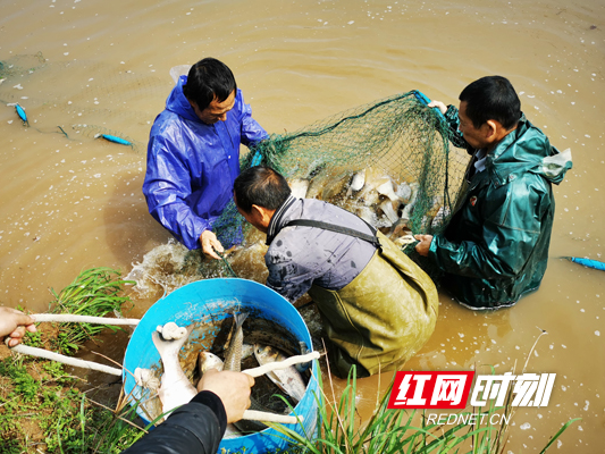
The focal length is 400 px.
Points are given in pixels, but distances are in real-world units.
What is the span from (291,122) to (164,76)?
218cm

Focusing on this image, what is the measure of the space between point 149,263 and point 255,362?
1701 millimetres

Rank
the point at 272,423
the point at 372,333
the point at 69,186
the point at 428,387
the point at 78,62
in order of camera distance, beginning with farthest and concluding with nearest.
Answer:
the point at 78,62 → the point at 69,186 → the point at 428,387 → the point at 372,333 → the point at 272,423

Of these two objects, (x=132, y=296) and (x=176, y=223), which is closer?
(x=176, y=223)

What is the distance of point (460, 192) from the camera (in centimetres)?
329

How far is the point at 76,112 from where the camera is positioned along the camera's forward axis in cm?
544

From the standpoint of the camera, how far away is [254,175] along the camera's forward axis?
92.0 inches

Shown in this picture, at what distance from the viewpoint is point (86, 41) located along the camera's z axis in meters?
6.46

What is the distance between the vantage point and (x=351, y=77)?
19.7ft

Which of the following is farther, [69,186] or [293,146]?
[69,186]

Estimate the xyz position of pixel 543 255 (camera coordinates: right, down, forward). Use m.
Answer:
(1.92, 0.23, 3.23)

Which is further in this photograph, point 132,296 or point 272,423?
point 132,296

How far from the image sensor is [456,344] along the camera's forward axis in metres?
3.47

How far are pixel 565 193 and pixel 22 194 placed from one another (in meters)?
6.21

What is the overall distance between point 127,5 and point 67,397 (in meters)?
7.02

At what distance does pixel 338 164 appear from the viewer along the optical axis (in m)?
4.06

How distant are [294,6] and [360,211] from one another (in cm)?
486

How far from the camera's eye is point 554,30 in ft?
21.0

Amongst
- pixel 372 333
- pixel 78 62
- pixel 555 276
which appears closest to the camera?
pixel 372 333

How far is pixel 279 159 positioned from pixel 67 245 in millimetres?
2501

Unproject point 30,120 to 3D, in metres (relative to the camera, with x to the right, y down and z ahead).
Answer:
(-3.73, -1.45, 5.28)

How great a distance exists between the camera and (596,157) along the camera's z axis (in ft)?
15.9

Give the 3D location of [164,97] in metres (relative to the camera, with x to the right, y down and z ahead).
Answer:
(-2.02, -1.89, 5.69)
